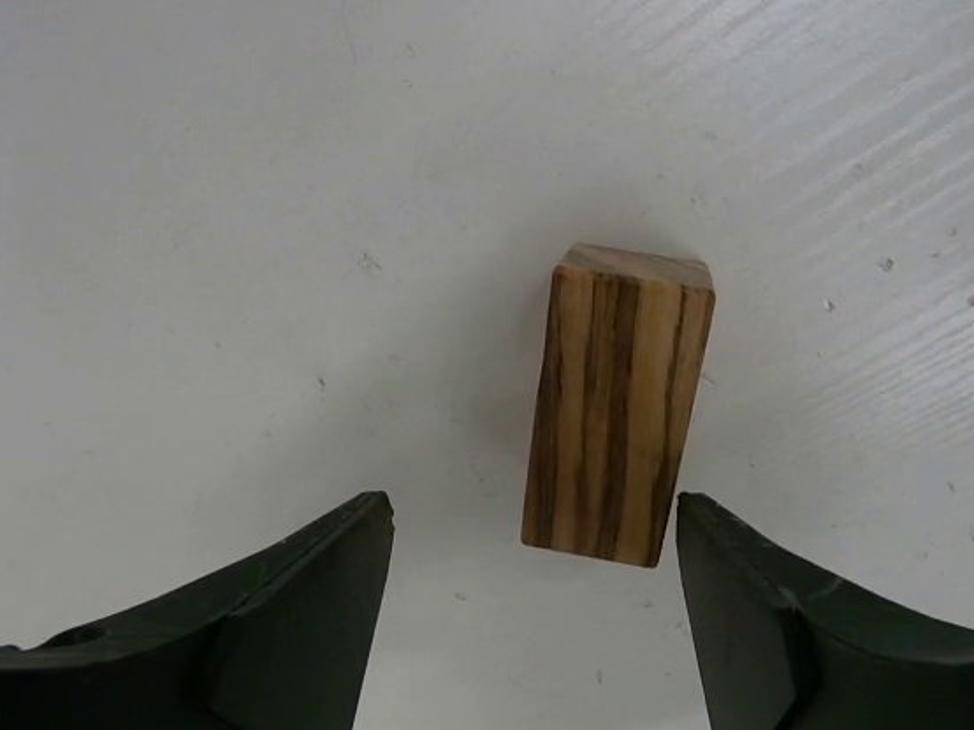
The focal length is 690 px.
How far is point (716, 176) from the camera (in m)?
0.137
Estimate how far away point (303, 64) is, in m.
0.140
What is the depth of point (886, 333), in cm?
14.4
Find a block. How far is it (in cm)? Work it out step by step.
Location: (630, 312)
Edges: (539, 394), (690, 416)
Span in the image = √((690 - 539)² + (416 - 394)²) = 153 px
True span ≈ 2.9 cm
Distance from the camera = focal length × true span / span in the image = 690 × 2.9 / 153 = 13.1 cm
